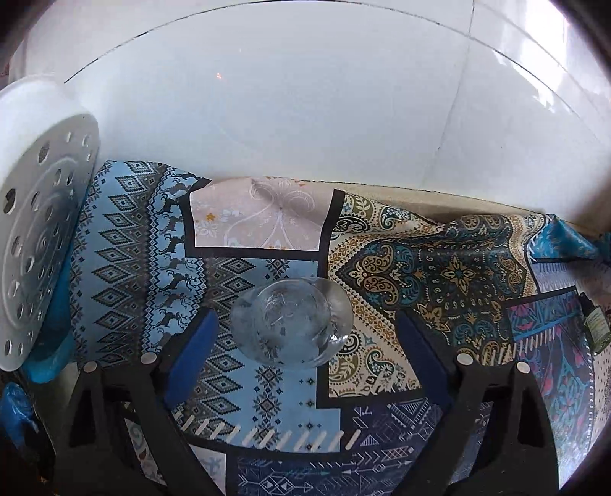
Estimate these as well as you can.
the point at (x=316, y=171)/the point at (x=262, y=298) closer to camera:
point at (x=262, y=298)
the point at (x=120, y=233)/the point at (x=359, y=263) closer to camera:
point at (x=120, y=233)
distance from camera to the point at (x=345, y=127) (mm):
120
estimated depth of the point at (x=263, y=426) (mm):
103
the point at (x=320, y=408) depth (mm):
111
